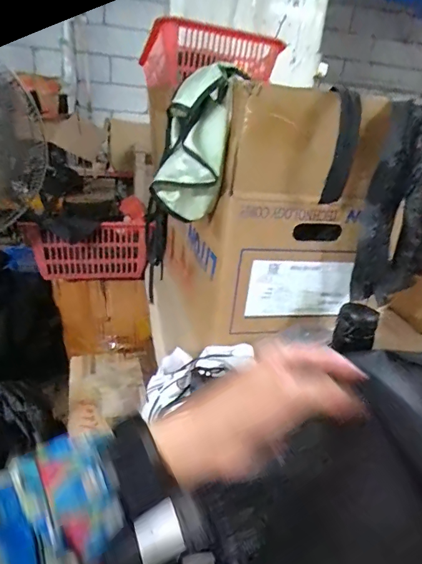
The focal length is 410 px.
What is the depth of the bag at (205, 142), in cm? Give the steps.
Edges: (222, 62), (180, 221)
True size ~ 24.2 cm
Size in pixels = sqrt((222 - 180)**2 + (221 - 62)**2) = 164 px
Depth = focal length * true size / size in pixels = 410 * 24.2 / 164 = 60.5 cm
